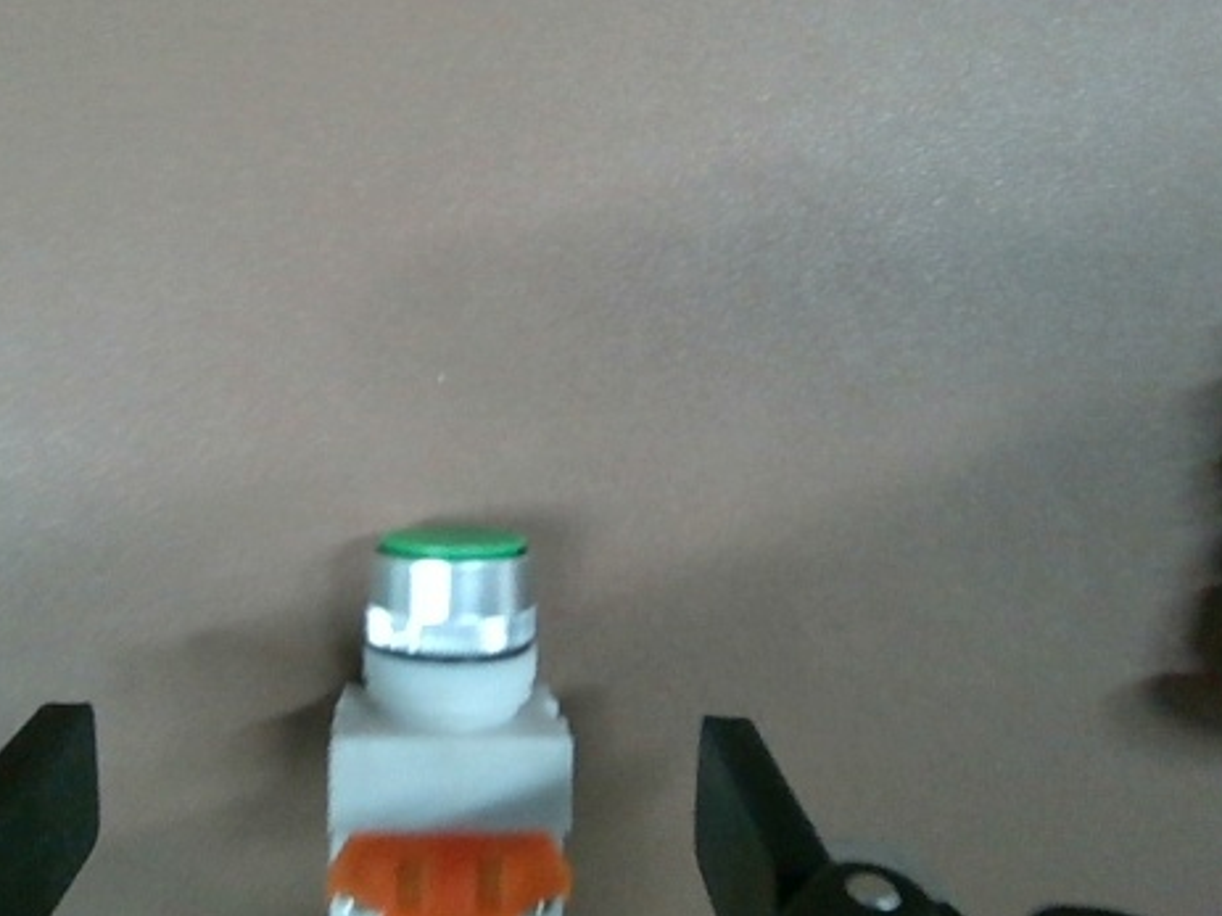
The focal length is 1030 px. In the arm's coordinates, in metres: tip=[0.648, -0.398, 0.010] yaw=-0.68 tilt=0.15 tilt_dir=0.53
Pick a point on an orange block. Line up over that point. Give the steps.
Orange block: pixel (450, 898)
Where the gripper would land: (398, 775)
Error right in the picture: about 0.007 m
Error up in the picture: about -0.014 m
Picture right, in the arm's axes = (cos(yaw), sin(yaw)) = (cos(-0.68), sin(-0.68)) = (0.778, -0.629)
Picture up, in the arm's axes = (-sin(yaw), cos(yaw)) = (0.629, 0.778)
Move = error right * picture right + error up * picture up = 0.007 * (0.778, -0.629) + (-0.014) * (0.629, 0.778) = (-0.003, -0.015) m
Target = tip + move = (0.648, -0.398) + (-0.003, -0.015) = (0.645, -0.413) m
Distance to move = sqrt((-0.003)^2 + (-0.015)^2) = 0.015 m
Lined up before the move (within 0.02 m)? 0.015 < 0.02, so yes
